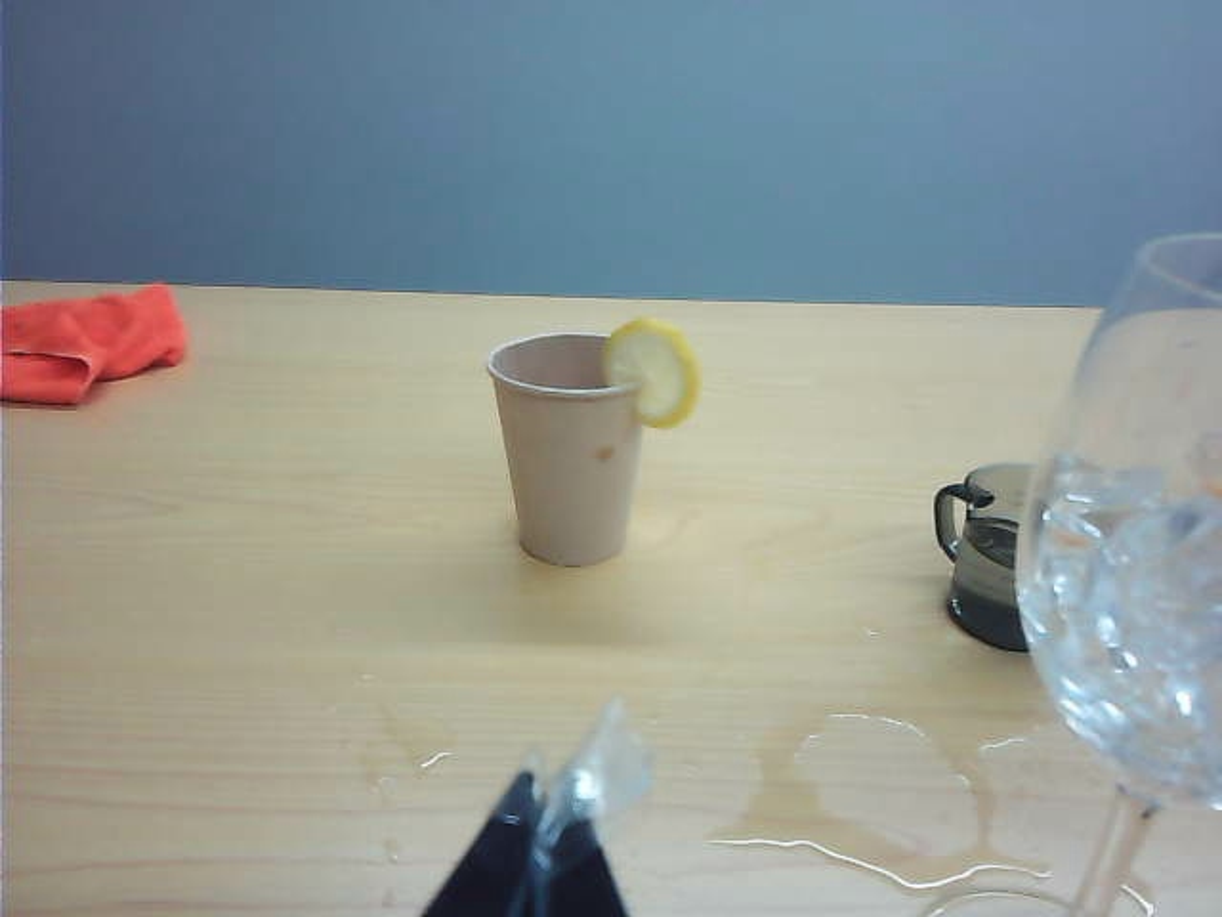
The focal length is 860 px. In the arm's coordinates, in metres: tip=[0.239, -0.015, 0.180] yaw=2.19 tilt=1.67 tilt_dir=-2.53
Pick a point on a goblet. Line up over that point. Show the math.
Goblet: pixel (1138, 575)
Where the gripper would land: below the image
Offset right in the image ≈ 0.099 m
Offset up in the image ≈ 0.062 m
Image right, in the arm's axes = (cos(yaw), sin(yaw)) = (cos(2.19), sin(2.19)) = (-0.580, 0.814)
Image up, in the arm's axes = (-sin(yaw), cos(yaw)) = (-0.814, -0.580)
Move = offset right × image right + offset up × image up = 0.099 × (-0.580, 0.814) + 0.062 × (-0.814, -0.580) = (-0.108, 0.045) m
New position = tip + move = (0.239, -0.015) + (-0.108, 0.045) = (0.131, 0.030) m
Length of the move = √((-0.108)² + 0.045²) = 0.117 m
Lined up already (within 0.02 m)? 0.117 ≥ 0.02, so no
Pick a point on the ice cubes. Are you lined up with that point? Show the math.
Ice cubes: pixel (1125, 619)
Where the gripper would land: below the image
Offset right in the image ≈ 0.098 m
Offset up in the image ≈ 0.060 m
Image right, in the arm's axes = (cos(yaw), sin(yaw)) = (cos(2.19), sin(2.19)) = (-0.580, 0.814)
Image up, in the arm's axes = (-sin(yaw), cos(yaw)) = (-0.814, -0.580)
Move = offset right × image right + offset up × image up = 0.098 × (-0.580, 0.814) + 0.060 × (-0.814, -0.580) = (-0.106, 0.045) m
New position = tip + move = (0.239, -0.015) + (-0.106, 0.045) = (0.133, 0.030) m
Length of the move = √((-0.106)² + 0.045²) = 0.115 m
Lined up (within 0.02 m)? 0.115 ≥ 0.02, so no
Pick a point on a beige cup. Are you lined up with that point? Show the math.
Beige cup: pixel (566, 447)
Where the gripper would land: below the image
Offset right in the image ≈ -0.019 m
Offset up in the image ≈ 0.274 m
Image right, in the arm's axes = (cos(yaw), sin(yaw)) = (cos(2.19), sin(2.19)) = (-0.580, 0.814)
Image up, in the arm's axes = (-sin(yaw), cos(yaw)) = (-0.814, -0.580)
Move = offset right × image right + offset up × image up = -0.019 × (-0.580, 0.814) + 0.274 × (-0.814, -0.580) = (-0.212, -0.174) m
New position = tip + move = (0.239, -0.015) + (-0.212, -0.174) = (0.027, -0.189) m
Length of the move = √((-0.212)² + (-0.174)²) = 0.274 m
Lined up (within 0.02 m)? 0.274 ≥ 0.02, so no
